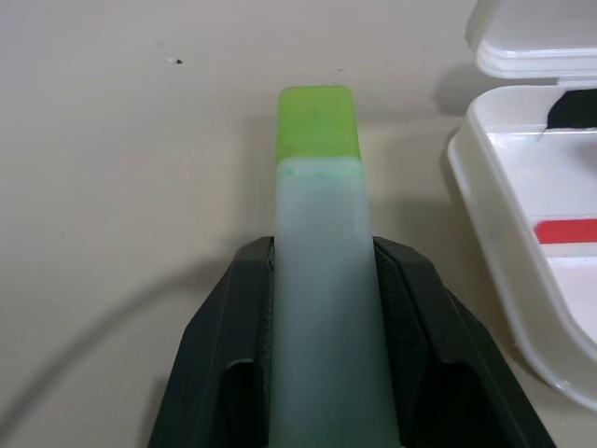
The Euclidean distance from the spot at (347,120) to the lime-green highlighter located at (319,253) measures 5.0 cm.
Along the camera's viewing axis, the lime-green highlighter located at (319,253) is 8.9 cm out.
The depth of the spot at (258,279) is 7.5 cm.
Relative to the camera, the spot at (347,120) sits at a depth of 11.8 cm.
Measured from the camera, the spot at (363,179) is 10.6 cm away.
Comparing how far the spot at (394,121) and the spot at (506,77) are from the camera, the farther is the spot at (394,121).
The distance from the spot at (258,279) to the spot at (558,137) is 13.4 cm.
